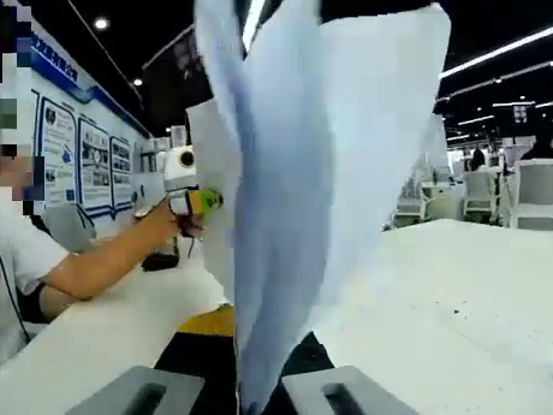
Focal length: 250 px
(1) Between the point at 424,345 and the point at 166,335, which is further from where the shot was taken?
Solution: The point at 166,335 sits farther back.
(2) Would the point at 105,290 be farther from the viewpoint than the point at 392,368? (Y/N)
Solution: Y
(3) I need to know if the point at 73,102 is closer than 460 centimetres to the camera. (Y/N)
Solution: Y
